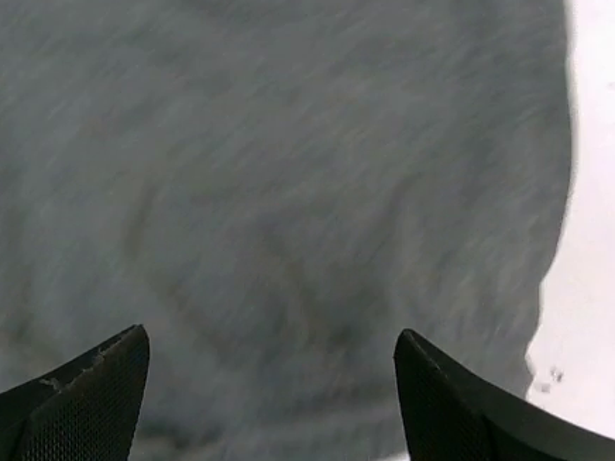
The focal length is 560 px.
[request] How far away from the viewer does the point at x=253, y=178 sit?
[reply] 25.3 cm
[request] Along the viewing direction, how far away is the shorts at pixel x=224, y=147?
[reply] 24.8 cm
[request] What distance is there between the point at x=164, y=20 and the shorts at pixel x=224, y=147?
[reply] 5.7 cm
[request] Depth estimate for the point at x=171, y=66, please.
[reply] 23.7 cm
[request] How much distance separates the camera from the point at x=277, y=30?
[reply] 24.4 cm
